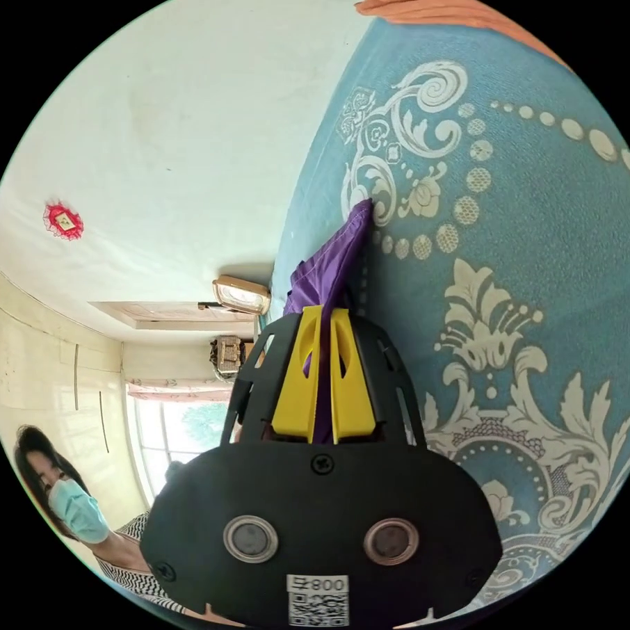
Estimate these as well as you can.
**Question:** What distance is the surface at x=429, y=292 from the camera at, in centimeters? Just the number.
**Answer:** 13.9

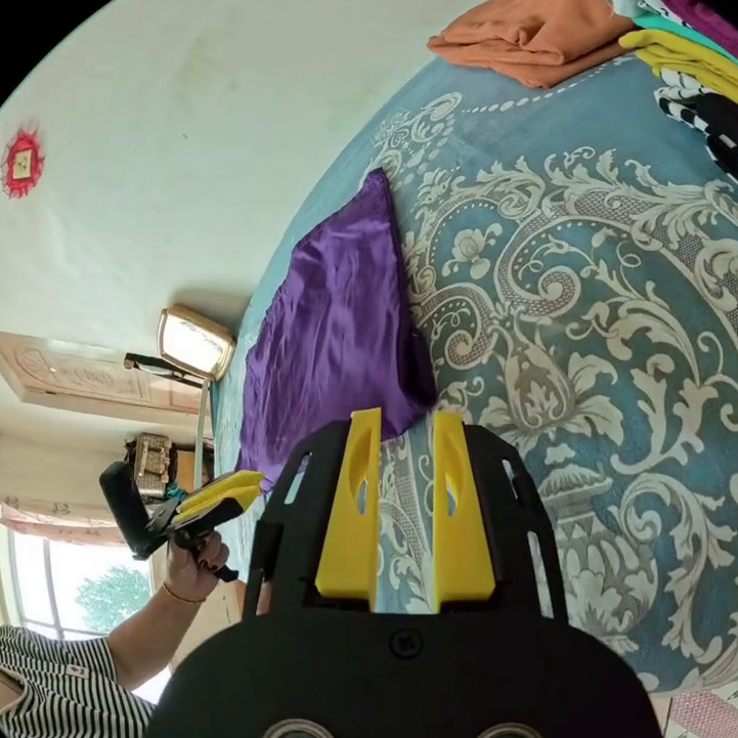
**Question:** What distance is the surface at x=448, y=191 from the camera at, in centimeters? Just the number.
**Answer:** 29.0

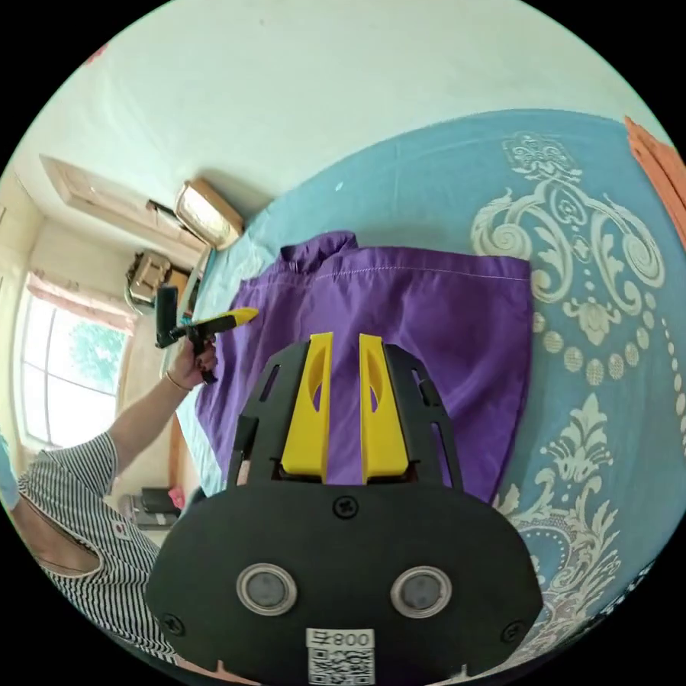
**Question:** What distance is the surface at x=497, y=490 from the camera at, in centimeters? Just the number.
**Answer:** 12.9

